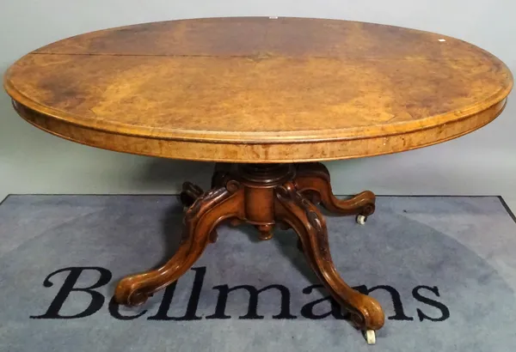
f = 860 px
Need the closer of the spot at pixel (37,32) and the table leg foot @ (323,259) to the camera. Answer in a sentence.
Of the spot at pixel (37,32) and the table leg foot @ (323,259), the shallower in depth is the table leg foot @ (323,259).

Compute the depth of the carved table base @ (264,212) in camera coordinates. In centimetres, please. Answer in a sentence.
The camera is separated from the carved table base @ (264,212) by 263.1 centimetres.

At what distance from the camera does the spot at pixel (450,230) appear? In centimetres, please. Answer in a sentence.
The distance from the camera to the spot at pixel (450,230) is 306.7 centimetres.

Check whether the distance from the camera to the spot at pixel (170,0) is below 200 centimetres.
no

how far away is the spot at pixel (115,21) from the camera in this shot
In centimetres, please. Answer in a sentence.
The spot at pixel (115,21) has a depth from the camera of 305.9 centimetres.

